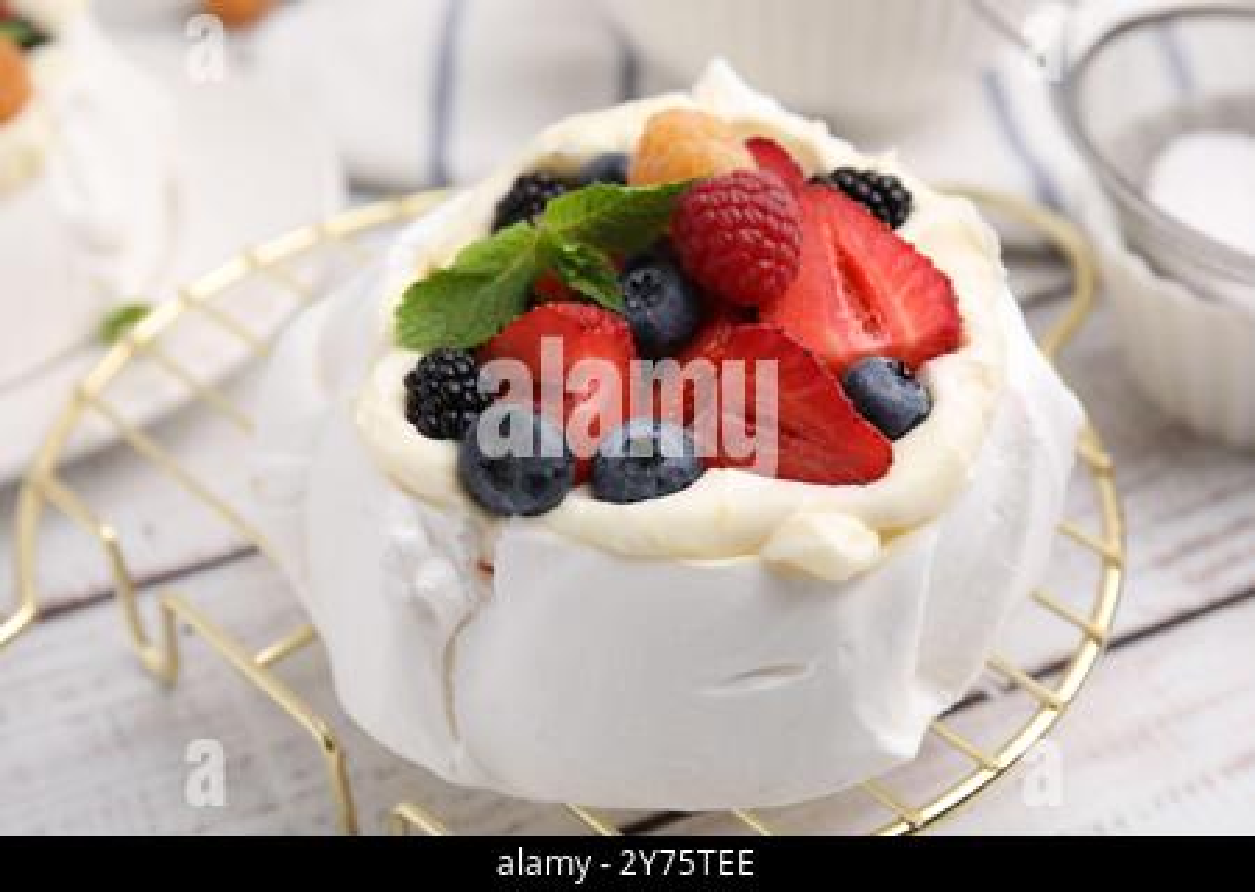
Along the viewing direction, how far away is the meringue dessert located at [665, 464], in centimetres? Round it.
~42 centimetres

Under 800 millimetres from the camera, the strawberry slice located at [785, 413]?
yes

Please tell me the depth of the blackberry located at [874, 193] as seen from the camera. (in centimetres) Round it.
~46 centimetres

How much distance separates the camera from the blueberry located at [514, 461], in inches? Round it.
~17 inches

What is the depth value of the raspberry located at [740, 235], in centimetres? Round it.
~44 centimetres

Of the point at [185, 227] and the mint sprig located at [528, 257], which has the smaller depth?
the mint sprig located at [528, 257]

